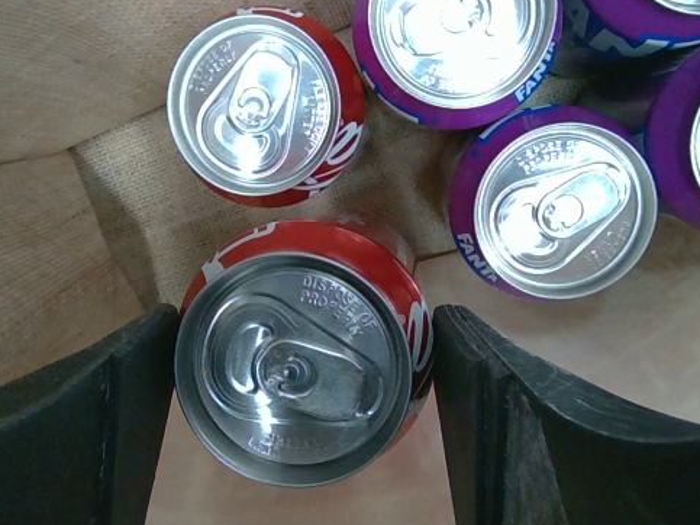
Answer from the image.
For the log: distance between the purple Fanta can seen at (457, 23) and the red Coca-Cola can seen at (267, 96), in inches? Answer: ~2.3 inches
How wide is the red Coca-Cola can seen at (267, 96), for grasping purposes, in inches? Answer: ~2.4 inches
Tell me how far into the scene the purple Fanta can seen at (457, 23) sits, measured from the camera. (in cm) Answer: ~16.4 centimetres
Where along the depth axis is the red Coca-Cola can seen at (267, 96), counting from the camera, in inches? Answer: ~6.7 inches
